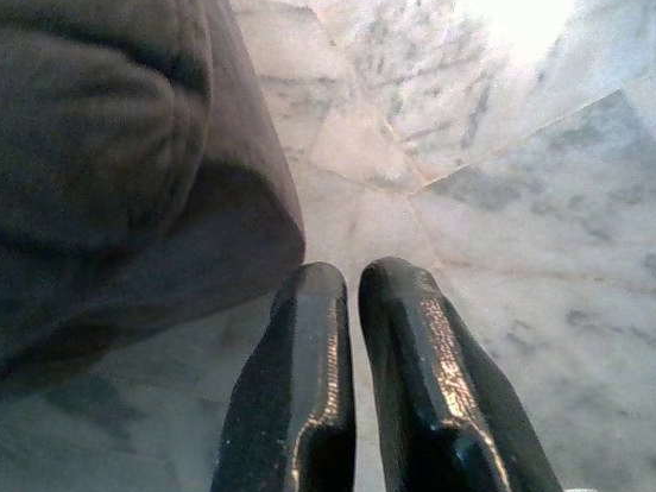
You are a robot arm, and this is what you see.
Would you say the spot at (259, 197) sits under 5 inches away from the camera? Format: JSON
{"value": false}

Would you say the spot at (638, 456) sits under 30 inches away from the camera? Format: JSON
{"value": true}

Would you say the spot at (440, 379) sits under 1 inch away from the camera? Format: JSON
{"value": false}

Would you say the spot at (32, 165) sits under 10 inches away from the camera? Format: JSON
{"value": true}

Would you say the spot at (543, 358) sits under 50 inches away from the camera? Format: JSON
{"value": true}

